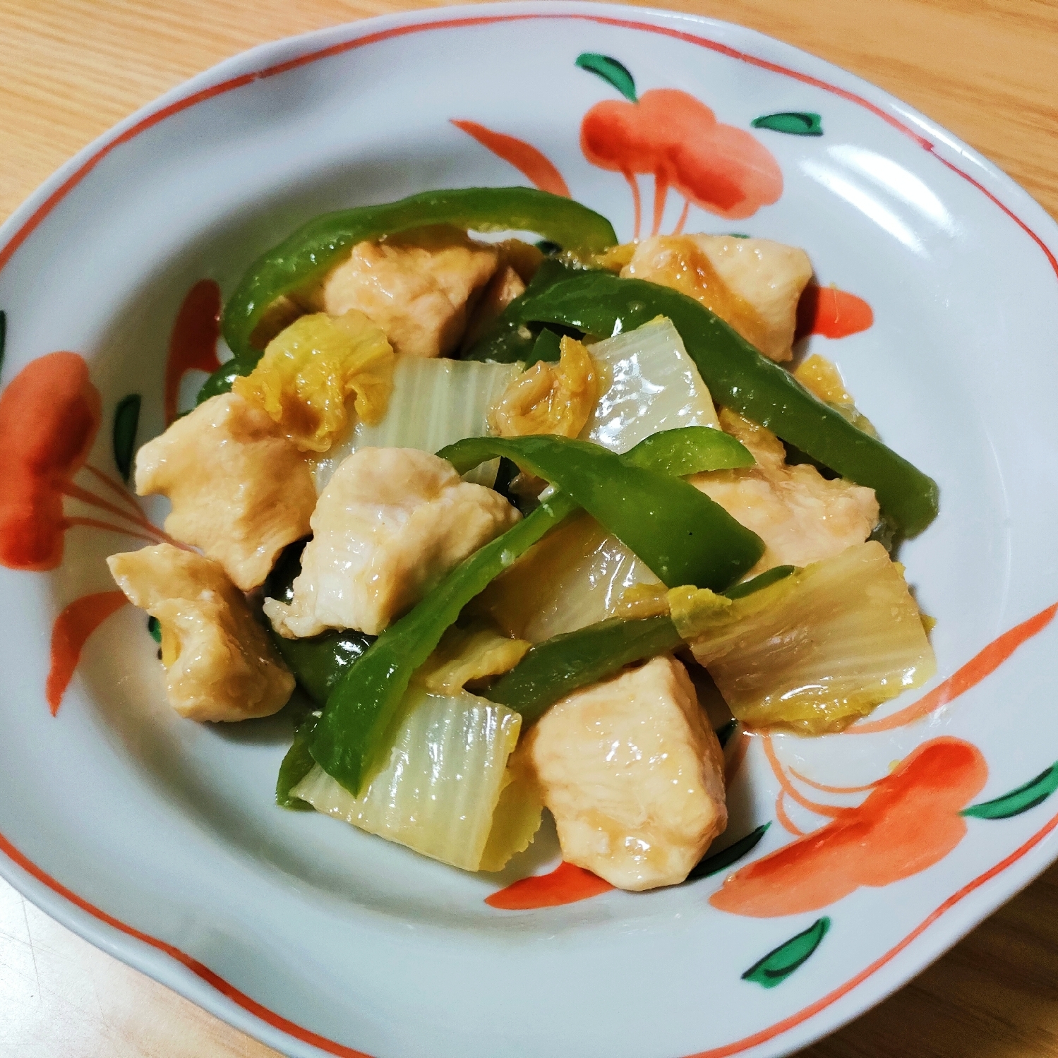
Where along the depth axis is the pale yellow vegetable stalk at x=816, y=642, counting from the camera?

182 mm

From the camera, how far is the chicken breast piece at x=385, y=540?

178 mm

I want to know how far the stir-fried dish at x=528, y=526 is from the camera.

180 mm

Which is farther away in this picture, pixel x=582, y=78 or pixel x=48, y=755?

pixel x=582, y=78

Distance, the pale yellow vegetable stalk at x=816, y=642 to the green bell pepper slice at x=732, y=381?

49 mm

